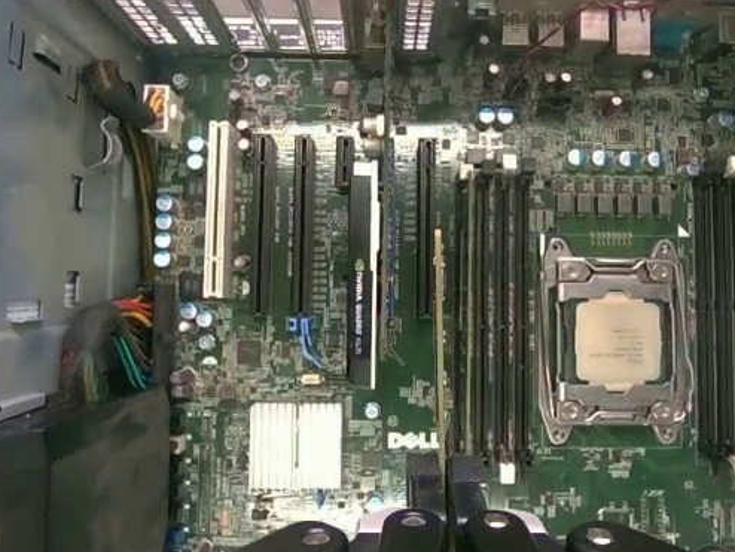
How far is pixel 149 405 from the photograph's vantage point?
0.254m

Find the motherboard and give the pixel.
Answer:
[378, 98]

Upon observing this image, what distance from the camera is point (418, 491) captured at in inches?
5.58

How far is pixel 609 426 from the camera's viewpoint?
0.953 ft

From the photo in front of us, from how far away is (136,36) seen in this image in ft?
0.916

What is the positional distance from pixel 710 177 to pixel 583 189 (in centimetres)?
6.5

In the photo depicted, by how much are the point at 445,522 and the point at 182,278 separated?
20.6 cm

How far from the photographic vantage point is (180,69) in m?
0.303

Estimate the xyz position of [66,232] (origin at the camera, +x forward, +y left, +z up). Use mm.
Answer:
(235, 117, 17)

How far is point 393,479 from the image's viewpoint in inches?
11.56

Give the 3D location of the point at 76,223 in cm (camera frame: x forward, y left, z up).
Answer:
(24.3, 11.6, 2.1)

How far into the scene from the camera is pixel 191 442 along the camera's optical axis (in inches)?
11.69

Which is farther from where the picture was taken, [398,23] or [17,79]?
[398,23]

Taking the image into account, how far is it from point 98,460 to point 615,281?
0.238 m

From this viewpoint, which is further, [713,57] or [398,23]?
[713,57]

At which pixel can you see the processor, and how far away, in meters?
[616,342], 0.285 meters

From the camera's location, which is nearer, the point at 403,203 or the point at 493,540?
the point at 493,540

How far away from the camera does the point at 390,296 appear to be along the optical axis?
0.970 ft

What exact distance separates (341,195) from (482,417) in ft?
0.429
